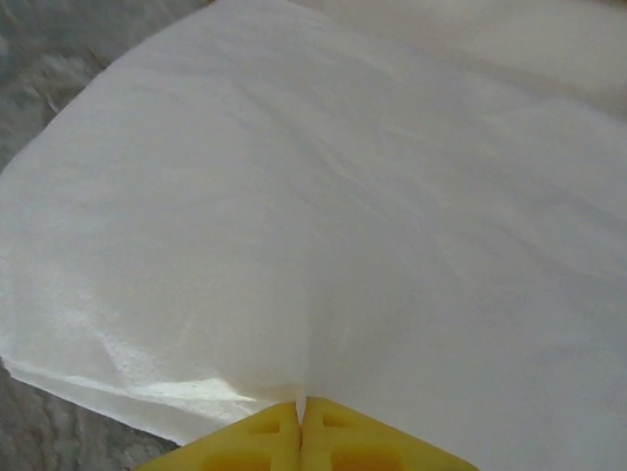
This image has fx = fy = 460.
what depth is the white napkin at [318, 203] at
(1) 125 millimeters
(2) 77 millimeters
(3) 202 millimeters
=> (3) 202 millimeters
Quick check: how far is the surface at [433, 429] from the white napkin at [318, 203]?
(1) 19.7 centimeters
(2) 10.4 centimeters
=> (2) 10.4 centimeters
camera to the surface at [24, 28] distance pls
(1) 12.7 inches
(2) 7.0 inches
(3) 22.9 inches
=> (1) 12.7 inches
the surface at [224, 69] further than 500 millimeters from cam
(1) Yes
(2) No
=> (2) No
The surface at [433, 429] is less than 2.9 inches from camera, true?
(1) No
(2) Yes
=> (1) No
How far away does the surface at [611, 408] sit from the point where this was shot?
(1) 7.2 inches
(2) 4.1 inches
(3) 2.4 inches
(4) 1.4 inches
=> (1) 7.2 inches
